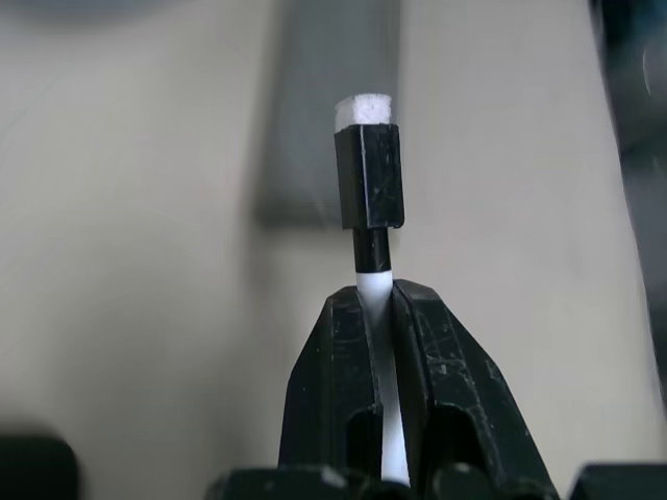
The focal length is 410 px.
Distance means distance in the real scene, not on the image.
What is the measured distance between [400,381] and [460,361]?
1.7 centimetres

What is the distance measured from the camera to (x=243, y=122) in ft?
0.69

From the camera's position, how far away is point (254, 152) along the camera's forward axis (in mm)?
204

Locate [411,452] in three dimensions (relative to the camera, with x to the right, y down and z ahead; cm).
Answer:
(1.3, 3.5, 7.1)

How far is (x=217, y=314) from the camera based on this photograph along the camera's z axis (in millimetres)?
177

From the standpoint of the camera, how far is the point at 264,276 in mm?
183

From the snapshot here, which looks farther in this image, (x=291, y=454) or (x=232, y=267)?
(x=232, y=267)

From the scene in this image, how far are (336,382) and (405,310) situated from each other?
2.3 cm

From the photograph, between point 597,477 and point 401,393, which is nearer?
point 597,477

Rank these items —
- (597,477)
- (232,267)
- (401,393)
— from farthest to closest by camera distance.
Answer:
(232,267) > (401,393) > (597,477)

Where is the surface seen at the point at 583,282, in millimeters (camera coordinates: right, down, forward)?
(105, 13, 172)

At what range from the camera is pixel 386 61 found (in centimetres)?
21.4

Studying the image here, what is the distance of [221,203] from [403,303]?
13.6cm

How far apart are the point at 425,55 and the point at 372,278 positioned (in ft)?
0.57

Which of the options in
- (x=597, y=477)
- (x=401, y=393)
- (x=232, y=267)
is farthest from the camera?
(x=232, y=267)

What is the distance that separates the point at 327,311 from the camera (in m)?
0.08

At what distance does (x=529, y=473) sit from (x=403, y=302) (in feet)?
0.12

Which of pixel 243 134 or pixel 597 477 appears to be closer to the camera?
pixel 597 477

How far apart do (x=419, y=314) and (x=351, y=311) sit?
0.52 inches

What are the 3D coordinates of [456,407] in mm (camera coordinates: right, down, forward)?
(18, 23, 61)

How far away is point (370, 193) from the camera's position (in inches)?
3.60

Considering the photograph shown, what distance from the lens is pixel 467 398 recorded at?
0.203 feet

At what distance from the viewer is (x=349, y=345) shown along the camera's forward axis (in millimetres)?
72
